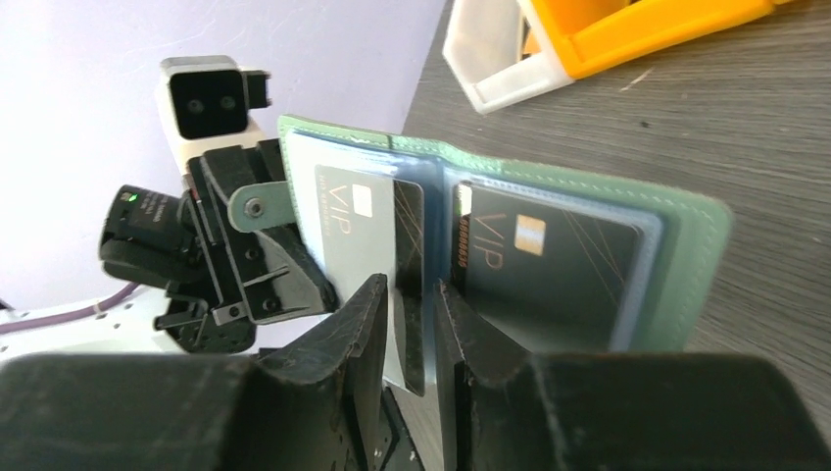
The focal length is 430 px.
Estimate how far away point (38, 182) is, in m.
0.601
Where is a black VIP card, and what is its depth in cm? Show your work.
Location: (544, 257)
Opposite edges: (453, 253), (621, 298)
Apparent size = √((621 - 453)² + (298 - 253)²) = 174 px
Actual size ≈ 4.9 cm
Depth = focal length × actual size / apparent size = 430 × 4.9 / 174 = 12.1 cm
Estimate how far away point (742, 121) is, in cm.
21.4
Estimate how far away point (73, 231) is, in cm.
63.6
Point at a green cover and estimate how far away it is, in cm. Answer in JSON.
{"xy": [697, 216], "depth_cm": 9.1}
